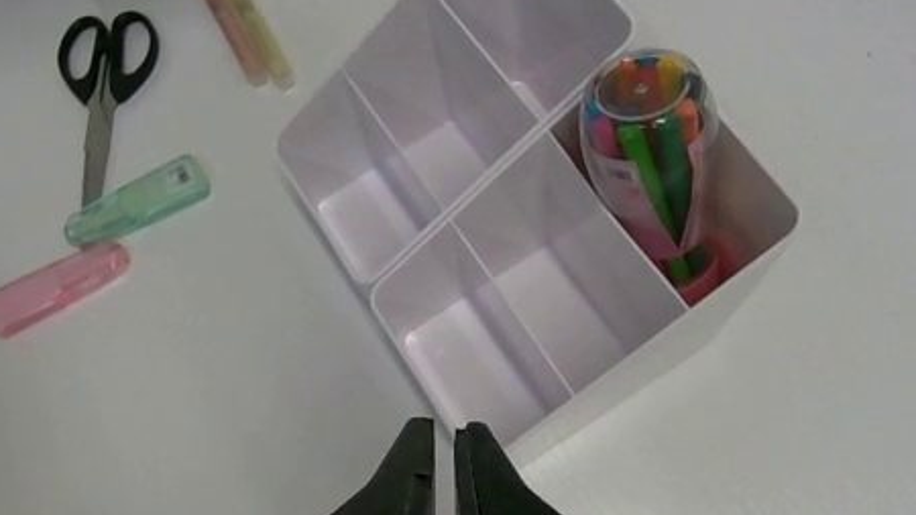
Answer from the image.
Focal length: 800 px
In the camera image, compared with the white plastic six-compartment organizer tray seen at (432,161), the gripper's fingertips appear lower.
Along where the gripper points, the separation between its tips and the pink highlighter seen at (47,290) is 9 inches.
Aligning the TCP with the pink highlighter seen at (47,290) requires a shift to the left.
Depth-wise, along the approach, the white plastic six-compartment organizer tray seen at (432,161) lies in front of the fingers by 11 inches.
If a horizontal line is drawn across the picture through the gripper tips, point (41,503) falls below it.
